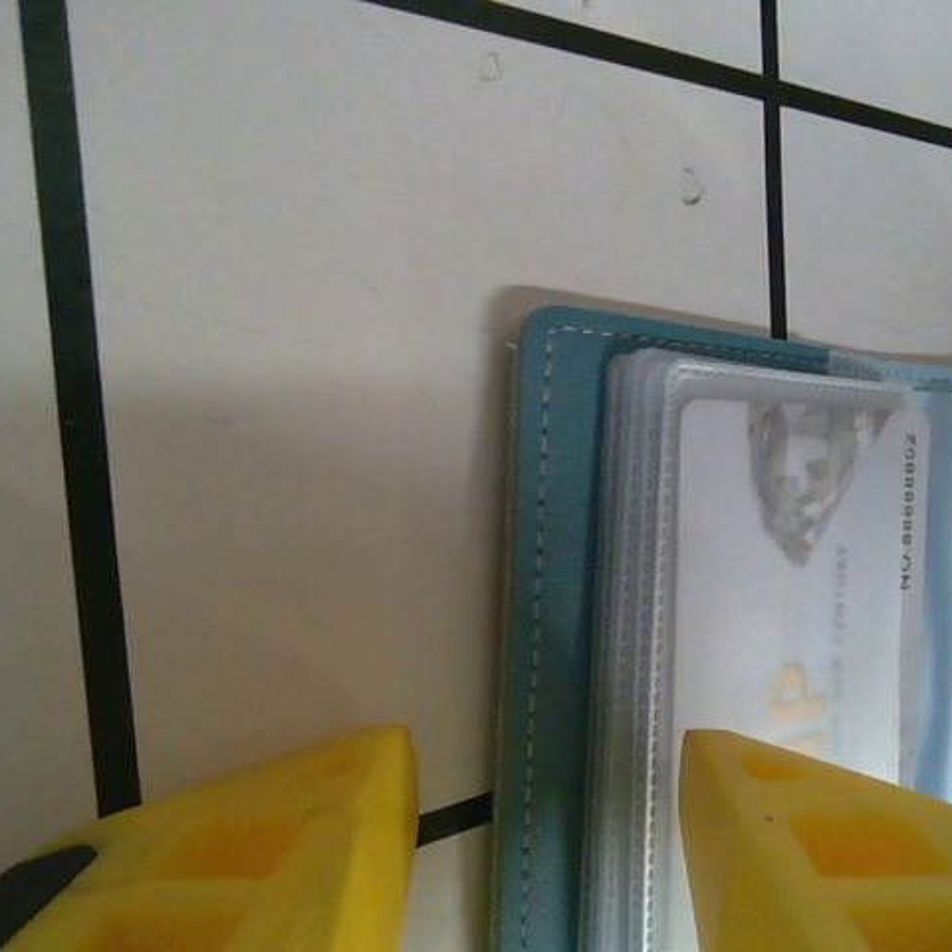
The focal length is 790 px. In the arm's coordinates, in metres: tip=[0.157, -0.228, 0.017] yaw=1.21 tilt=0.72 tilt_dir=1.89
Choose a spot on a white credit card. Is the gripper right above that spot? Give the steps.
White credit card: at (804, 576)
Spot straight below the gripper: (518, 751)
Gap right in the picture: about 0.043 m
Gap up in the picture: about 0.019 m
Picture right, in the arm's axes = (cos(yaw), sin(yaw)) = (cos(1.21), sin(1.21)) = (0.353, 0.936)
Picture up, in the arm's axes = (-sin(yaw), cos(yaw)) = (-0.936, 0.353)
Move = gap right * picture right + gap up * picture up = 0.043 * (0.353, 0.936) + 0.019 * (-0.936, 0.353) = (-0.003, 0.047) m
New position = tip + move = (0.157, -0.228) + (-0.003, 0.047) = (0.154, -0.181) m
Distance to move = sqrt((-0.003)^2 + 0.047^2) = 0.047 m
Lined up (within 0.02 m)? 0.047 >= 0.02, so no
